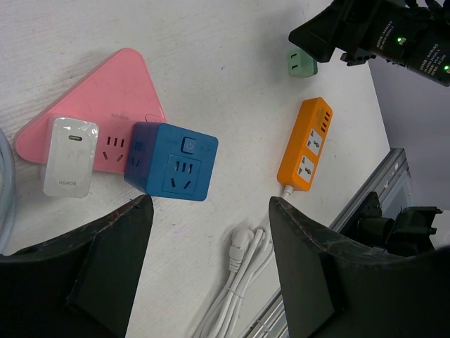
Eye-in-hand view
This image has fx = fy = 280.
[request] Which is nearest the camera out of the green plug seen at (302, 65) and the pink triangular socket block seen at (116, 96)? Tell me briefly.
[reply] The pink triangular socket block is in front.
[request] How long is the white charger seen at (71, 141) from one end to the other? Round it. Tell me briefly.
[reply] 5cm.
[request] Width of the blue cube socket seen at (171, 158) please. Round it. Tell me briefly.
[reply] Something like 8cm.
